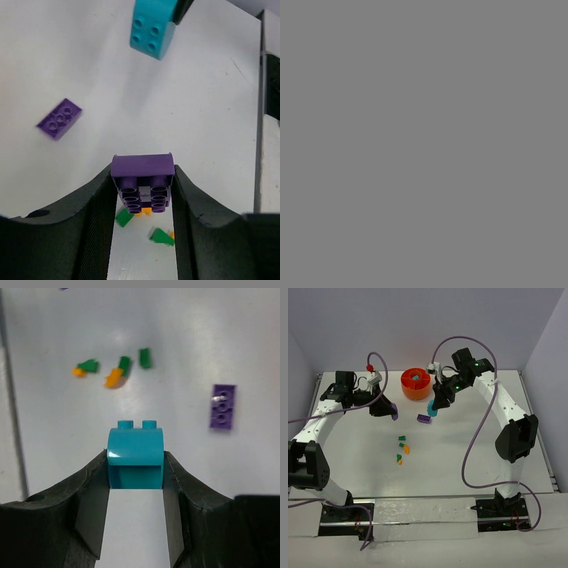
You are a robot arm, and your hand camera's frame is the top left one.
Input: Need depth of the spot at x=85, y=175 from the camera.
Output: 0.361 m.
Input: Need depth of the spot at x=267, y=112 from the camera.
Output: 0.530 m.
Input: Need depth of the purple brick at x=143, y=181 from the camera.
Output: 0.123 m.
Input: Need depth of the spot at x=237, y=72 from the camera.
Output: 0.562 m.
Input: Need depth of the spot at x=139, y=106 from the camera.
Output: 0.437 m.
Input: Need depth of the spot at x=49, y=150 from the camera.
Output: 0.359 m.
